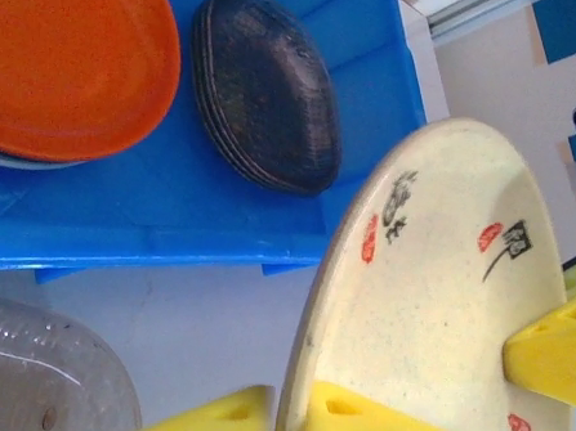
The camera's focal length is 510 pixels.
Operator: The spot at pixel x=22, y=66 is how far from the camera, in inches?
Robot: approximately 8.6 in
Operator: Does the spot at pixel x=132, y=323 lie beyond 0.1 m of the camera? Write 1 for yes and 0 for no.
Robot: 1
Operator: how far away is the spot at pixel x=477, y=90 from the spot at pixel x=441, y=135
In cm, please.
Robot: approximately 75.3 cm
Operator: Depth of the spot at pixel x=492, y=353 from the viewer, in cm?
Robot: approximately 17.0 cm
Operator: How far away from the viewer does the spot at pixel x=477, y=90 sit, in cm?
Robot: approximately 79.9 cm
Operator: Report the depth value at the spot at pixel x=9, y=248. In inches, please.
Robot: approximately 5.1 in
